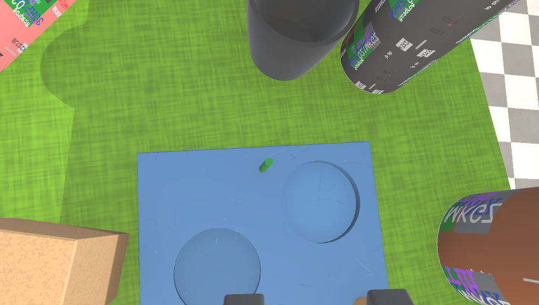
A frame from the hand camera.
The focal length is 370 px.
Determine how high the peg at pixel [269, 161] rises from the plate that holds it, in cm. 2.9 cm.
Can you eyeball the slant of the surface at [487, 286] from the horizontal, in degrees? 90 deg.
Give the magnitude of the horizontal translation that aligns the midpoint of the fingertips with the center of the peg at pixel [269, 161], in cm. 5.2 cm.
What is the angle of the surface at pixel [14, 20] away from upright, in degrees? 0 deg.
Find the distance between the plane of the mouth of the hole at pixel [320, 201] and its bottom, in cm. 0.7 cm.
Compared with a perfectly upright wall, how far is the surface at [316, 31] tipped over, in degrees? 9 deg.
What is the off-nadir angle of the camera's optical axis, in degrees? 14 deg.
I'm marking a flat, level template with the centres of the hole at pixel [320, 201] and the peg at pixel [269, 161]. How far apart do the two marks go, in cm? 4.2 cm.
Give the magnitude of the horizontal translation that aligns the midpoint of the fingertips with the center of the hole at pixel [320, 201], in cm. 5.3 cm.
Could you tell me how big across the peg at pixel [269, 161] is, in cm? 0.4 cm.
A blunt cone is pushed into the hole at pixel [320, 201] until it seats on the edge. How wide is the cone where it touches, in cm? 5.2 cm.
